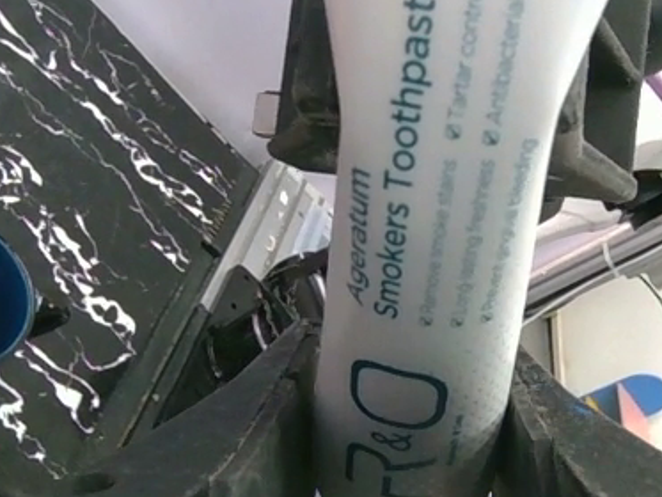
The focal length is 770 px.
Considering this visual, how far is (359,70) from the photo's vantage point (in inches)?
3.35

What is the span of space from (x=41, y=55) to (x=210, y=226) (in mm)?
196

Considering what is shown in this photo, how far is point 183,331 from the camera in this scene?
623mm

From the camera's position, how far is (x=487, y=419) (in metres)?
0.107

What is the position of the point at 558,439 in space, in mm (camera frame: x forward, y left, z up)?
(84, -26, -21)

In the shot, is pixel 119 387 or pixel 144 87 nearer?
pixel 119 387

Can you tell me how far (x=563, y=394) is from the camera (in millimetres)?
100

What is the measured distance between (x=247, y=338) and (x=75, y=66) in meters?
0.277

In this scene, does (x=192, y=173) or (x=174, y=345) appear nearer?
(x=174, y=345)

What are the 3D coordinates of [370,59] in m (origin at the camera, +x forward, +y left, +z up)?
(0.084, -0.004, 0.021)

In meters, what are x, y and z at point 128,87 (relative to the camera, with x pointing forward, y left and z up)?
(0.715, 0.180, 0.145)

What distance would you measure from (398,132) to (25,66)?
0.604m

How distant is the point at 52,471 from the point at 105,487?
448 mm

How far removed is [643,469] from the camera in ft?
0.243

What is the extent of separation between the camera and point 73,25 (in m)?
0.694

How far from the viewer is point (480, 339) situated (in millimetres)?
99

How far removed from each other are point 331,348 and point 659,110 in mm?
328

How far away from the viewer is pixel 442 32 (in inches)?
3.11

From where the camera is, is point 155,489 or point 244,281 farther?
point 244,281

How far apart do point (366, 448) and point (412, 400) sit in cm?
1.2

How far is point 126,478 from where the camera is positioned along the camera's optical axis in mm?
75

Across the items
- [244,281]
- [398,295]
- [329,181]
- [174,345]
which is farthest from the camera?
[329,181]

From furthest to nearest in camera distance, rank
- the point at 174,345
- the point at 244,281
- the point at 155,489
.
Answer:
the point at 244,281, the point at 174,345, the point at 155,489
